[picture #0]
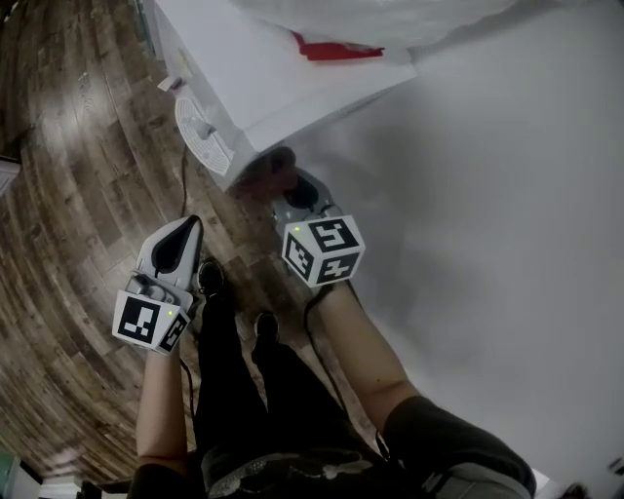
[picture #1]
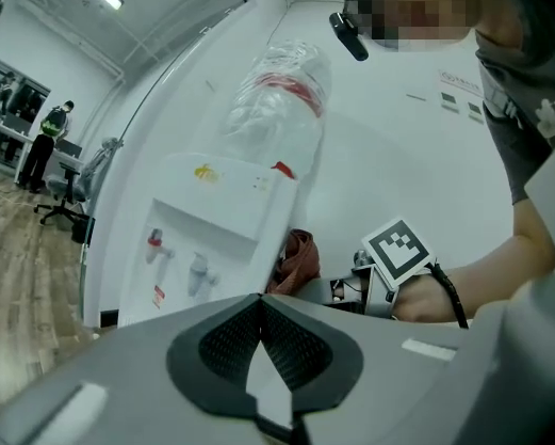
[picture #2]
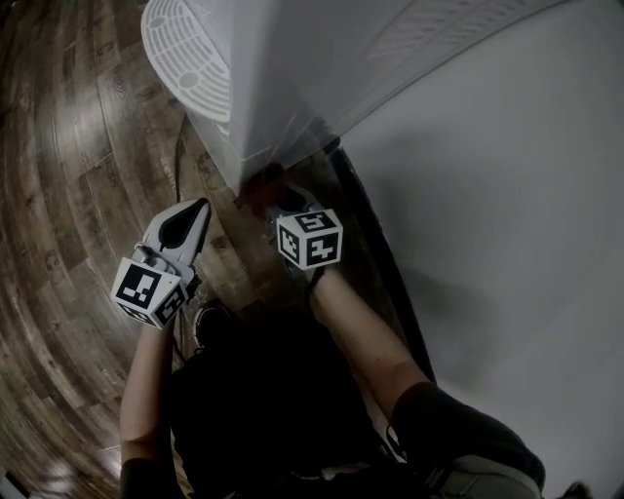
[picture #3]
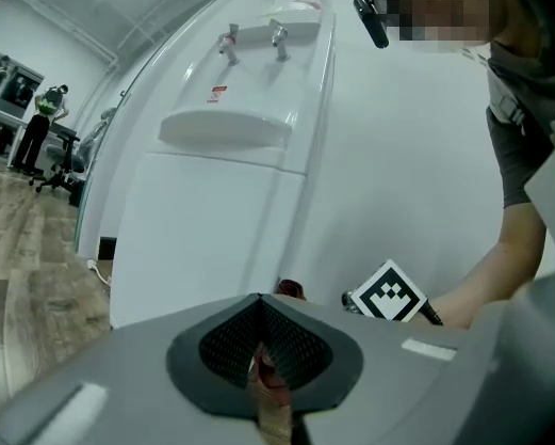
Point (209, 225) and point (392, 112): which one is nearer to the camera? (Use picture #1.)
point (209, 225)

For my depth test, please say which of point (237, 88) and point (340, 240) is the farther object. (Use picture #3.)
point (340, 240)

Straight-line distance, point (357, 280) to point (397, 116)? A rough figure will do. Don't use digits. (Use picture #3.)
fifty-two centimetres

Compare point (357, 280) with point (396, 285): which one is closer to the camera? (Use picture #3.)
point (396, 285)

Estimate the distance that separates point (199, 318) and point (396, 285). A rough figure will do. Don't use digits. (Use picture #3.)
nineteen centimetres

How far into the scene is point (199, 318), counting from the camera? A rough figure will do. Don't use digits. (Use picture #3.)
seven centimetres

